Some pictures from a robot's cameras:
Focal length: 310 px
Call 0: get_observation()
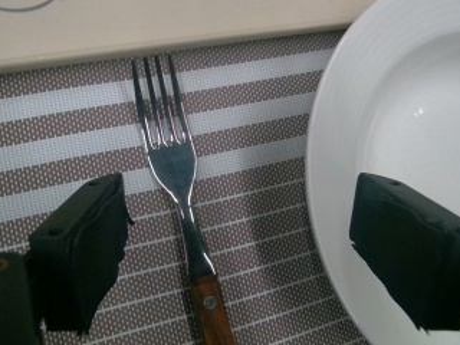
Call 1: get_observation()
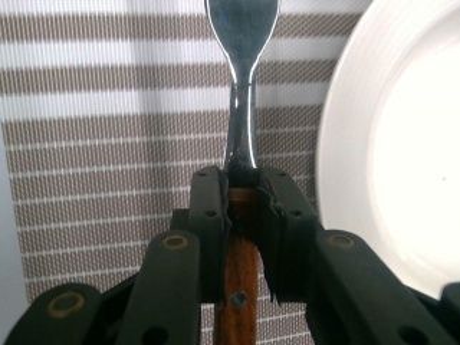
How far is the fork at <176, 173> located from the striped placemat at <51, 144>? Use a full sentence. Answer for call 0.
The real-world distance between the fork at <176, 173> and the striped placemat at <51, 144> is approximately 6.0 cm.

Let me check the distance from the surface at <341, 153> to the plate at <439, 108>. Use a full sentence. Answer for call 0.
In the real scene, the surface at <341, 153> and the plate at <439, 108> are separated by 8.7 cm, point to point.

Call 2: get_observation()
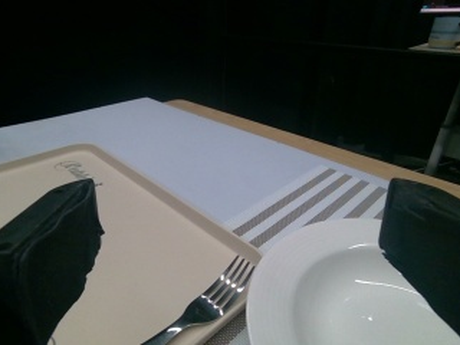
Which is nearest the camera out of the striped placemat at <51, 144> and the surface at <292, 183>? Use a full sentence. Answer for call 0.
Of the striped placemat at <51, 144> and the surface at <292, 183>, the camera is closer to the striped placemat at <51, 144>.

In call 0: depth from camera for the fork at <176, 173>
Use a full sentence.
From where the picture was taken, the fork at <176, 173> is about 15.3 cm away.

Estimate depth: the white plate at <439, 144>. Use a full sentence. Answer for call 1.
The camera sees the white plate at <439, 144> at a depth of 17.8 cm.

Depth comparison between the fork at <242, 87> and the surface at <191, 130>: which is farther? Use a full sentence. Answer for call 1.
Between the fork at <242, 87> and the surface at <191, 130>, the greater distance from the camera belongs to the surface at <191, 130>.

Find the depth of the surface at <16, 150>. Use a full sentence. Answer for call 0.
Relative to the camera, the surface at <16, 150> sits at a depth of 13.8 cm.

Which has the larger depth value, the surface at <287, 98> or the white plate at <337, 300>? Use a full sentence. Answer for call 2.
Given the surface at <287, 98> and the white plate at <337, 300>, the farther one from the lens is the surface at <287, 98>.

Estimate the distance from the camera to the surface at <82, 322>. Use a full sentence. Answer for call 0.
The camera sees the surface at <82, 322> at a depth of 6.6 cm.

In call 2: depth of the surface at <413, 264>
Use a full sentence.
The surface at <413, 264> lies at roughly 8.0 cm from the camera.

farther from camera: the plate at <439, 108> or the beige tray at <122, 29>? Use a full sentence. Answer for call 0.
Of the plate at <439, 108> and the beige tray at <122, 29>, the one farther from the camera is the plate.

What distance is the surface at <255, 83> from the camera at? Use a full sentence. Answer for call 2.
The image puts the surface at <255, 83> at a depth of 146.6 cm.

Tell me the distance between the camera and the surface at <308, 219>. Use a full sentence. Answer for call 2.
From the lens, the surface at <308, 219> is about 34.0 cm away.

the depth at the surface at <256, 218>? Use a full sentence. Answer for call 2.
As far as I can tell, the surface at <256, 218> is 34.1 cm from the camera.

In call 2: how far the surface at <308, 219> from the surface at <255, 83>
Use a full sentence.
The real-world distance between the surface at <308, 219> and the surface at <255, 83> is approximately 121.8 cm.

